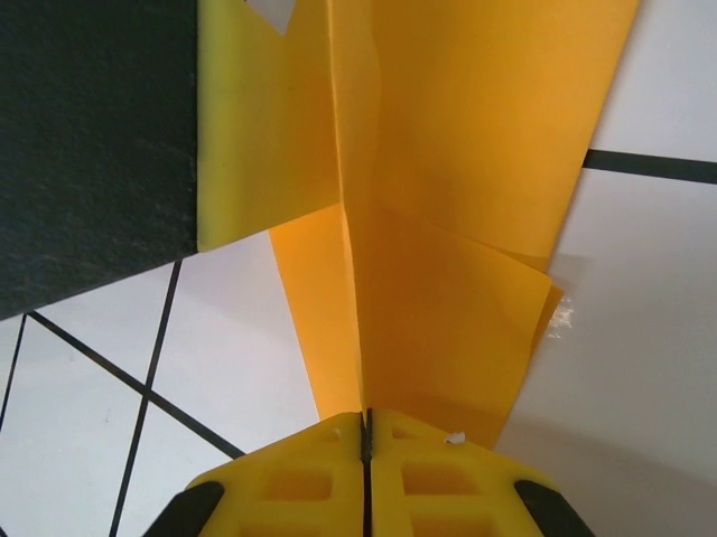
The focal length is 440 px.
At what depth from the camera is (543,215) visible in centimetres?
9.4

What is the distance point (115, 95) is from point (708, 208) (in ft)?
0.323

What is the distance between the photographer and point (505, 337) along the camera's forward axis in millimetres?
94

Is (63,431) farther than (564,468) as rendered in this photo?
Yes

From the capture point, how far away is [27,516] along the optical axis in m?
0.194

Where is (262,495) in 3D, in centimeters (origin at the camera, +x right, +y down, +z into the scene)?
(-1.4, 3.2, 6.3)

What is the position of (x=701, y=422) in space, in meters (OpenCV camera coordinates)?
(0.061, 0.027, 0.078)

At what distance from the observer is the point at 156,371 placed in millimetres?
156

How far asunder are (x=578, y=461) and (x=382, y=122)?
0.277 ft

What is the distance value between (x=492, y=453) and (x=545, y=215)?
0.051 m

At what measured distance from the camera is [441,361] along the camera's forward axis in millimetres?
98

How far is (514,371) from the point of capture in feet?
0.308

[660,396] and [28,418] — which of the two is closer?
[660,396]

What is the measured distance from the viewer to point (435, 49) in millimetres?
103

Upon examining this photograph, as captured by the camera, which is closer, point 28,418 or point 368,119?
point 368,119

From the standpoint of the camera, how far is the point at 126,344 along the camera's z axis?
167mm

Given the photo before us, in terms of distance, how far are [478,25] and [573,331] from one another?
71 millimetres

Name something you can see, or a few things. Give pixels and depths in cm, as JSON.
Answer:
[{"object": "paper", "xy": [448, 224], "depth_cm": 10.0}]
